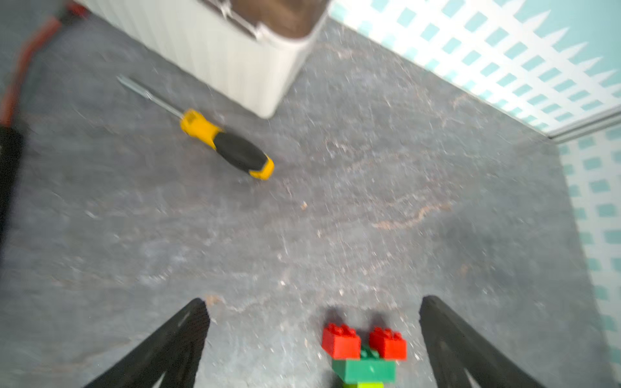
To line the gripper up with the green brick @ (369, 369), it needs to move 6.2 cm right.
The fingertips would draw level with the green brick @ (369, 369) after a forward move of 6.2 cm.
